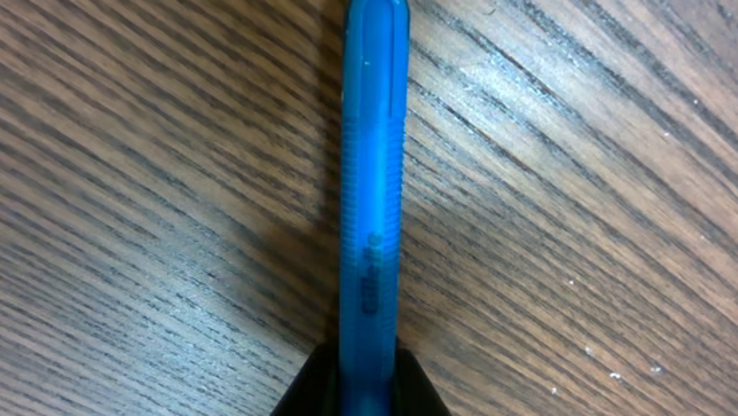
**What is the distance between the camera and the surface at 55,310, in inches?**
3.5 in

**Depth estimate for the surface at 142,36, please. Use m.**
0.072 m

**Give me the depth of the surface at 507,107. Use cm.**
8.0 cm

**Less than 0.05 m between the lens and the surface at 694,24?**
no

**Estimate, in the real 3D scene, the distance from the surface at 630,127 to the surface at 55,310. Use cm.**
12.1 cm

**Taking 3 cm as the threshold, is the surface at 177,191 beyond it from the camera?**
yes

